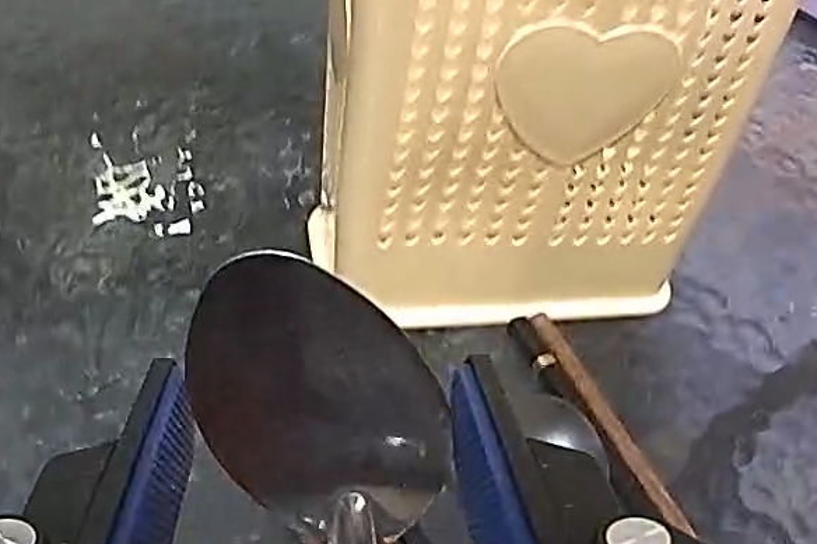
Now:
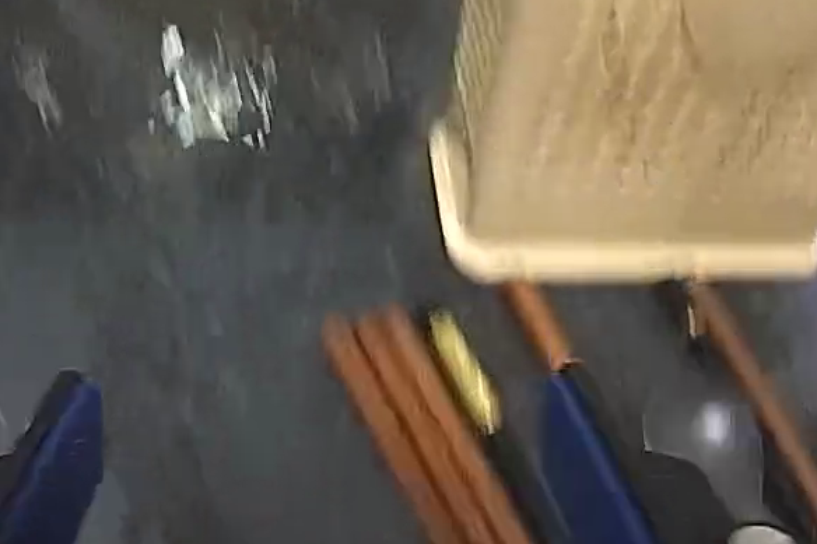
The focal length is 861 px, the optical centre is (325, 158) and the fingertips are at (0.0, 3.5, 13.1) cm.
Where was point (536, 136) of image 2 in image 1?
[384, 207]
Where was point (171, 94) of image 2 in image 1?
[87, 183]
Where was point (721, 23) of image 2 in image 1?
[534, 101]
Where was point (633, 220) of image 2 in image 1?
[479, 278]
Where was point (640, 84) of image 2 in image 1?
[469, 158]
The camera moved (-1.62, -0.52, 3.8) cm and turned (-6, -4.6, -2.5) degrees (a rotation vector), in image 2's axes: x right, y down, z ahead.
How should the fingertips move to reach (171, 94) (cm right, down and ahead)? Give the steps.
Same point in image 1: (87, 183)
Lens distortion: too large to triangulate
Depth by eye ~ 30.6 cm
Right of the camera = (x - centre x) * depth / focal length = (171 - 325) * 30.6 / 861 = -5.5 cm
Down from the camera = (y - centre y) * depth / focal length = (94 - 158) * 30.6 / 861 = -2.3 cm
Offset = (right, down, depth) - fingertips = (-5.5, -2.3, 30.6) - (0.0, 3.5, 13.1) = (-5.5, -5.8, 17.5) cm
Would the fingertips close on that exact spot? no
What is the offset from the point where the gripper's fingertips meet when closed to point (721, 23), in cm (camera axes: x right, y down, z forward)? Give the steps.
Same point in image 1: (534, 101)
Lens distortion: too large to triangulate
Depth by eye ~ 18.6 cm
Right of the camera ~ 9.3 cm
Down from the camera ~ -3.2 cm
Offset = (right, down, depth) - fingertips = (9.3, -3.2, 18.6) - (0.0, 3.5, 13.1) = (9.3, -6.7, 5.5) cm
Would the fingertips close on that exact spot? no
